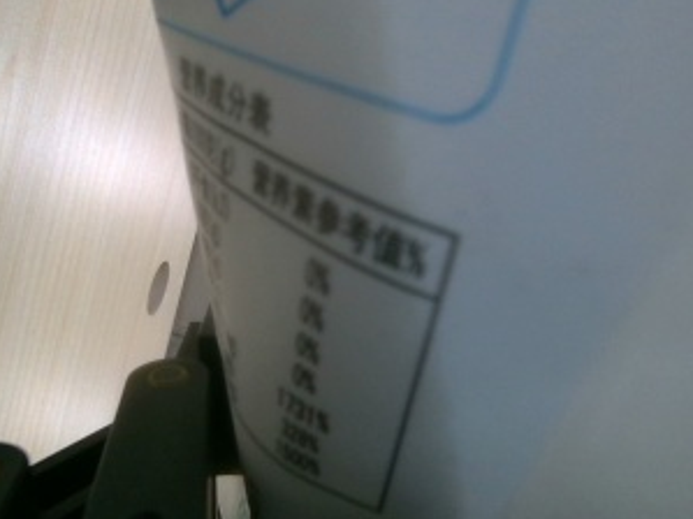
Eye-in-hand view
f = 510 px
nearest pick (the spot at pixel column 59, row 418, the spot at pixel column 494, row 325): the spot at pixel column 494, row 325
the spot at pixel column 79, row 221 or the spot at pixel column 487, row 214 farther away: the spot at pixel column 79, row 221
distance from camera to the spot at pixel column 70, row 121: 22.2 centimeters
the spot at pixel column 19, row 293 range from camera: 21.5 centimeters
